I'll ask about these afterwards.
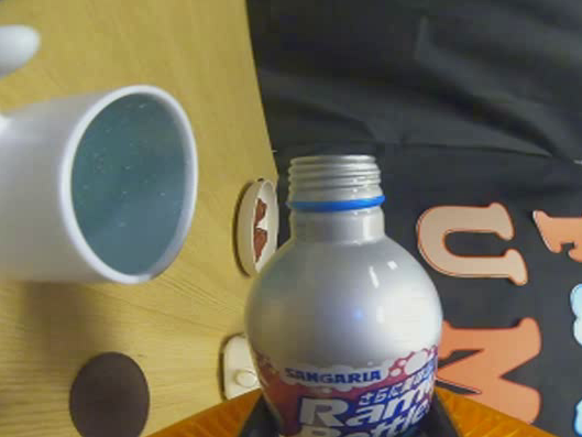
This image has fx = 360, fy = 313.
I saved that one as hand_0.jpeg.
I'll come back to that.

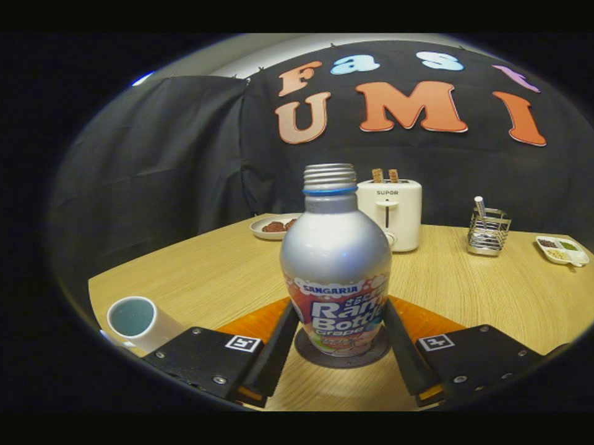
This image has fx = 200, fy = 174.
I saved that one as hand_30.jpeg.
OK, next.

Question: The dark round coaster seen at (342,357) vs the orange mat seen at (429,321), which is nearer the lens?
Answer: Closer: the orange mat

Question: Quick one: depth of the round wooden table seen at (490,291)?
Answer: It's roughly 163 millimeters from the lens.

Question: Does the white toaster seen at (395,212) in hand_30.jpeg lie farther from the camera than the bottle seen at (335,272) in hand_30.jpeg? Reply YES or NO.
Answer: YES

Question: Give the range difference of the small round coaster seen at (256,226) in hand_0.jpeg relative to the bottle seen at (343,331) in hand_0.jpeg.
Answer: 489 millimeters farther.

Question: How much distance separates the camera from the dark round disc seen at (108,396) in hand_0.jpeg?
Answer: Maybe 190 millimeters.

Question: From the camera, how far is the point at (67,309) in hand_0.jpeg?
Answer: Close to 182 millimeters.

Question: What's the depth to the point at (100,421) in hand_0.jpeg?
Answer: Around 174 millimeters.

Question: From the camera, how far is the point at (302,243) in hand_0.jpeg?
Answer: Looks like 105 millimeters.

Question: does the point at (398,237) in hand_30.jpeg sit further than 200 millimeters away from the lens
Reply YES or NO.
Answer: YES

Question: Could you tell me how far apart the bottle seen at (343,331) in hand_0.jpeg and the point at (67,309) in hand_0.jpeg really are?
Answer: approx 180 millimeters

